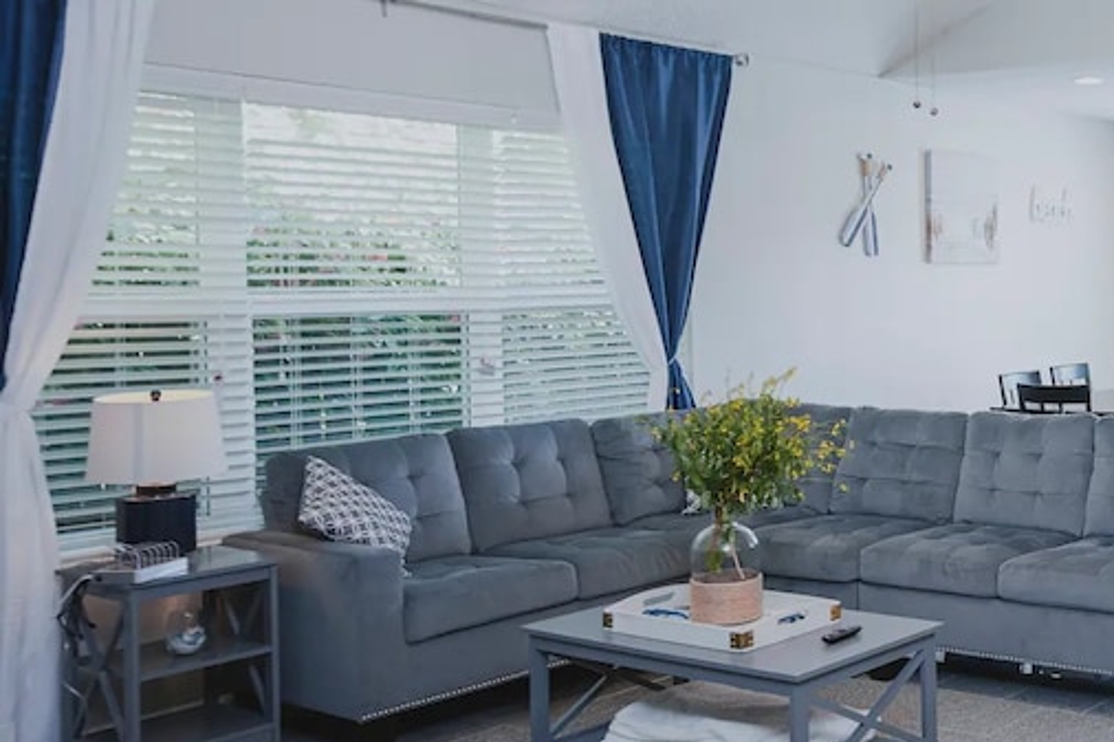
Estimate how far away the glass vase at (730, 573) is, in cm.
412.9
